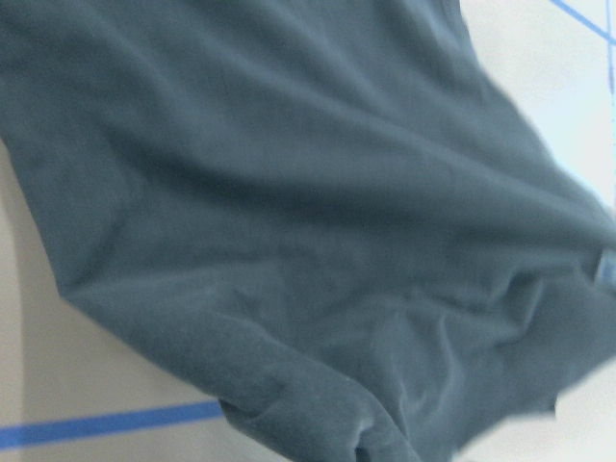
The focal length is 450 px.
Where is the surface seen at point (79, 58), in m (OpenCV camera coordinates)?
(-0.112, -0.086, 0.218)

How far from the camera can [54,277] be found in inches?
8.41

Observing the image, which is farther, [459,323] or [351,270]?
[459,323]

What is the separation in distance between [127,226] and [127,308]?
0.041 m

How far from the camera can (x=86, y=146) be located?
0.704 ft

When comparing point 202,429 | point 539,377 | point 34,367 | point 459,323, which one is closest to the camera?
point 34,367

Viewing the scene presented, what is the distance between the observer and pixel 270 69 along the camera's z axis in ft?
0.853

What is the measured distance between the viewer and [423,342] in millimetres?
284

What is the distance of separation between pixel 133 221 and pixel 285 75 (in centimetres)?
12.2

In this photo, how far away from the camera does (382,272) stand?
0.284 metres

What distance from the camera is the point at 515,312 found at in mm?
329

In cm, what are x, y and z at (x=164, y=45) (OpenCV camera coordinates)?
(-7.6, -9.9, 23.4)

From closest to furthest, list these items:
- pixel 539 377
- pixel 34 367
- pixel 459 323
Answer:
pixel 34 367
pixel 459 323
pixel 539 377

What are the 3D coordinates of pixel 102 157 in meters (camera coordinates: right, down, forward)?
(-0.100, -0.037, 0.217)

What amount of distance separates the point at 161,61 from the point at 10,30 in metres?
0.068

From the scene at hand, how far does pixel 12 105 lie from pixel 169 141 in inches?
2.85

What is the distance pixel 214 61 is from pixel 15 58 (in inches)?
3.71

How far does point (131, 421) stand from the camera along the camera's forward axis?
9.13 inches

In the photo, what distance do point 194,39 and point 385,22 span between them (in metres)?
0.153

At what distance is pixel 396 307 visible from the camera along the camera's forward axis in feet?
0.924

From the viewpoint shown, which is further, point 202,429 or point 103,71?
point 202,429

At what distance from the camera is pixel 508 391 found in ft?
1.044

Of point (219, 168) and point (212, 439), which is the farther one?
point (212, 439)
